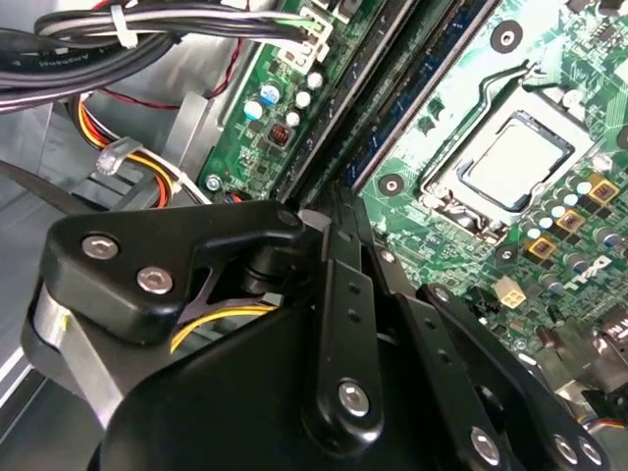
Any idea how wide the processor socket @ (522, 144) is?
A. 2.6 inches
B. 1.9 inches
A
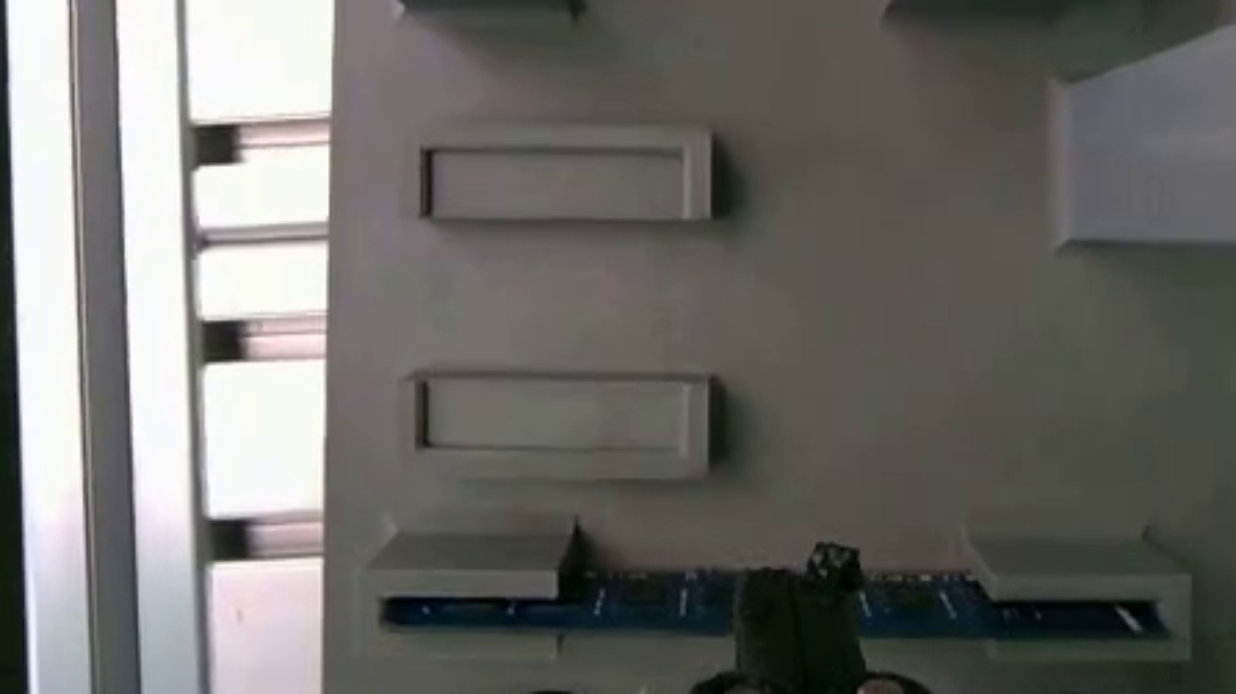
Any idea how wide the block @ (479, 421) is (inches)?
0.8 inches.
